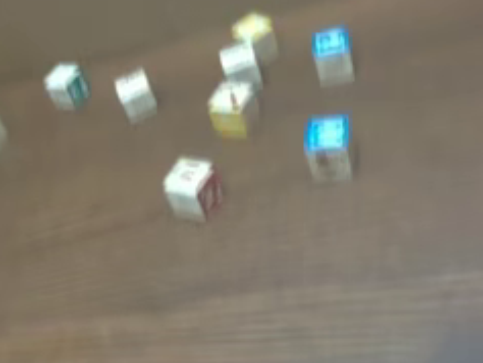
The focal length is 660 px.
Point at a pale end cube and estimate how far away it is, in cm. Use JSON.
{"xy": [194, 192], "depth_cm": 48.6}
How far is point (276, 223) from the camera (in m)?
0.473
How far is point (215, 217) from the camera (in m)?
0.500
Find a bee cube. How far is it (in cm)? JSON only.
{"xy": [231, 107], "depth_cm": 54.8}
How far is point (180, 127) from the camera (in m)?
0.605
